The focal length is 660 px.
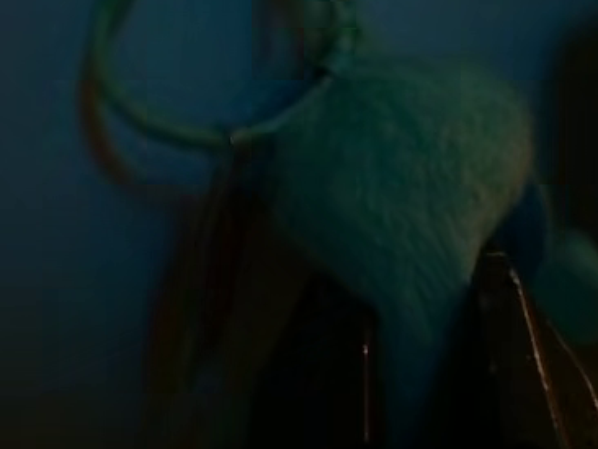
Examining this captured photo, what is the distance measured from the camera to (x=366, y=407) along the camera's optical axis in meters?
0.071

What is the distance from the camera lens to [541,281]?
10.2 cm

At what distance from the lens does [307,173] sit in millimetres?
91

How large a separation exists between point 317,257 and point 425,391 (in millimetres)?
21

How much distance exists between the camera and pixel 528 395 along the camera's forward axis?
0.069 meters

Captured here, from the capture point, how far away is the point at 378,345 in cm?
7.9

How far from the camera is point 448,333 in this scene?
80 millimetres

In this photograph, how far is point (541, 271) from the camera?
4.00 inches

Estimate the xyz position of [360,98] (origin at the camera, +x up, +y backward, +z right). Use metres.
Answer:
(0.018, -0.092, 0.009)

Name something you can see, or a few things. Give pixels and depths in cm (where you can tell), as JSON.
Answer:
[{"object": "plush", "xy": [406, 175], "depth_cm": 8.5}, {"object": "ring", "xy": [203, 36]}]

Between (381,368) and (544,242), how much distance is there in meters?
0.039

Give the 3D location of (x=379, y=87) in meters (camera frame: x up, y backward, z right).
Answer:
(0.020, -0.093, 0.012)

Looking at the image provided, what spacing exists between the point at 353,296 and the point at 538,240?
0.037 m

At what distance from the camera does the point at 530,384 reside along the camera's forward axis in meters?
0.070

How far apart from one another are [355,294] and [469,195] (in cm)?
2.0
